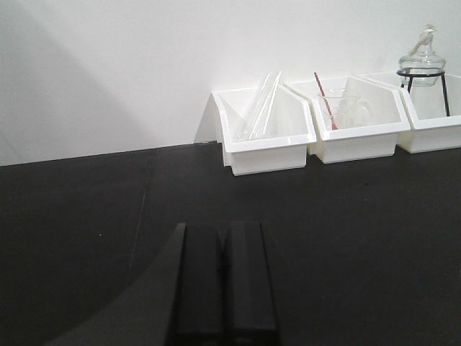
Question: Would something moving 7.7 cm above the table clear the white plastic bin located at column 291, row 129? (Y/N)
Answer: N

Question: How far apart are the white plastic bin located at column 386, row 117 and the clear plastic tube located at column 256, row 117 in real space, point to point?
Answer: Taking depth into account, the white plastic bin located at column 386, row 117 and the clear plastic tube located at column 256, row 117 are 25.8 cm apart.

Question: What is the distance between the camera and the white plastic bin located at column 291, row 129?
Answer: The distance between the camera and the white plastic bin located at column 291, row 129 comes out to 67.3 cm.

